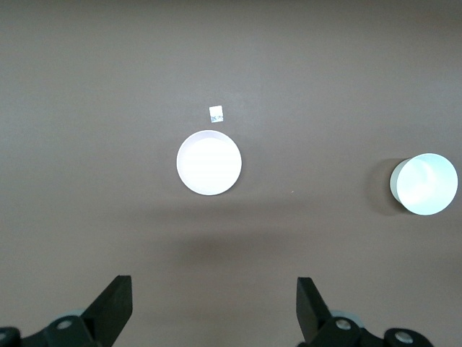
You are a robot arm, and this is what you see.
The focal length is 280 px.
Query: Estimate the position of the small white tag with respect to the gripper's fingertips: three numbers x, y, z in meters, camera axes x right, y down, z forward.
Result: (-0.023, -0.186, 0.381)
